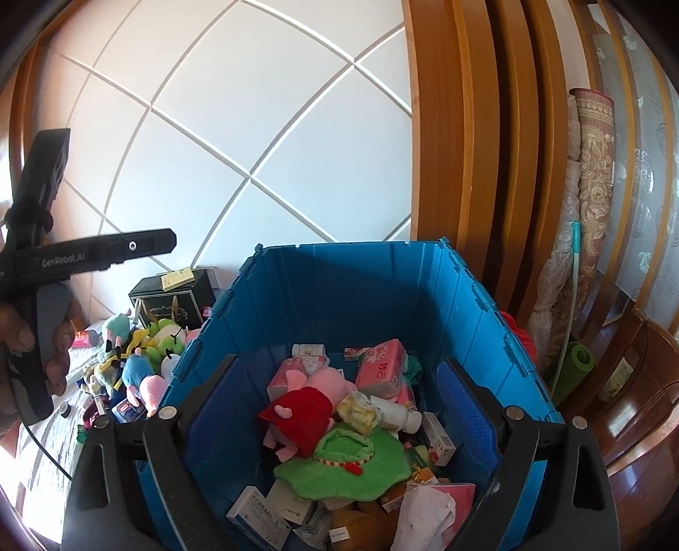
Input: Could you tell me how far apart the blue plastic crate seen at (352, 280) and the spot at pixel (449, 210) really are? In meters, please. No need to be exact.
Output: Roughly 0.32 m.
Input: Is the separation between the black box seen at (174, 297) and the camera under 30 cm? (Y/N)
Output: N.
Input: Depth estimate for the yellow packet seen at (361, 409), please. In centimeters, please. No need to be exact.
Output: Roughly 40 cm.
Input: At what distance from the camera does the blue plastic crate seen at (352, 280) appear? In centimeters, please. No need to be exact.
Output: Roughly 58 cm.
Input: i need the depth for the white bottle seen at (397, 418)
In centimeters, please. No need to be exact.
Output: Roughly 41 cm.
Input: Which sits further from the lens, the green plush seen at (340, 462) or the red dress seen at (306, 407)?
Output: The red dress.
